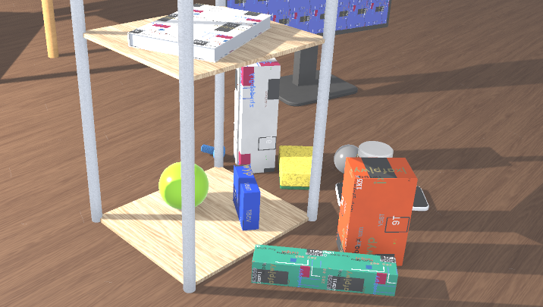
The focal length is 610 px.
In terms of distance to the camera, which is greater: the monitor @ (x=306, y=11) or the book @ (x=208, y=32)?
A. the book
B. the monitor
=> B
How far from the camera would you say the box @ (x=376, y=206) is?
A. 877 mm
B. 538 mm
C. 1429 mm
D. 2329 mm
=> A
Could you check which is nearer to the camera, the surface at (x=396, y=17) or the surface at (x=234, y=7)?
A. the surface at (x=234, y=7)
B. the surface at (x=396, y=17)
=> A
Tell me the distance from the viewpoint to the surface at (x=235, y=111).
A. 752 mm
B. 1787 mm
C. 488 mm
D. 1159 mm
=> D
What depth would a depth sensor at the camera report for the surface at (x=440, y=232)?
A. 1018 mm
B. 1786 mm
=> A
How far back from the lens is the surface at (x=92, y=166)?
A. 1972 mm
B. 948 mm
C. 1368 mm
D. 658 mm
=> B
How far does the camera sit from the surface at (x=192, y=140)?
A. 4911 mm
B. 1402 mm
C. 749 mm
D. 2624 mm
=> C
